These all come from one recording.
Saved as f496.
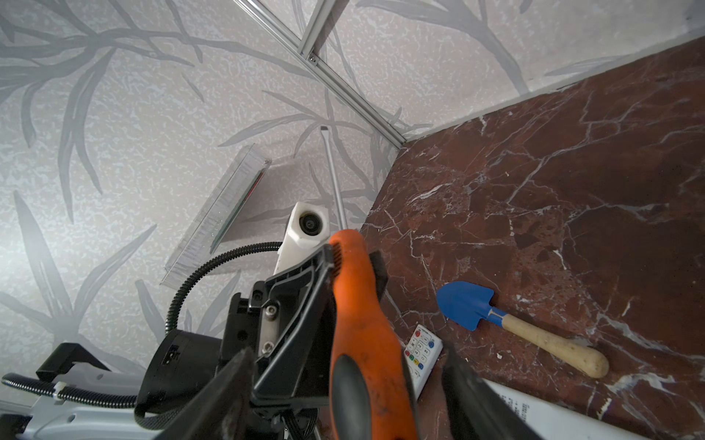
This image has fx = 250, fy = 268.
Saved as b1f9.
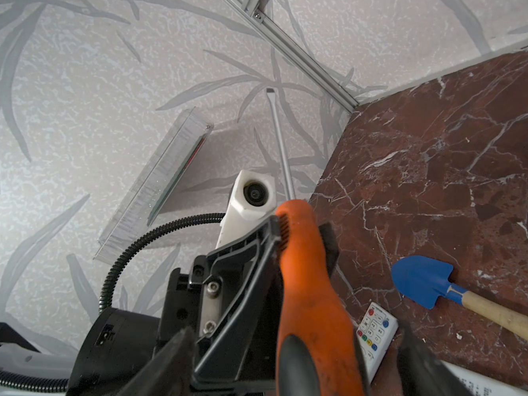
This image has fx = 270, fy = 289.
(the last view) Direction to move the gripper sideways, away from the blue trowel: left.
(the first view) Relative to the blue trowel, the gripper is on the left.
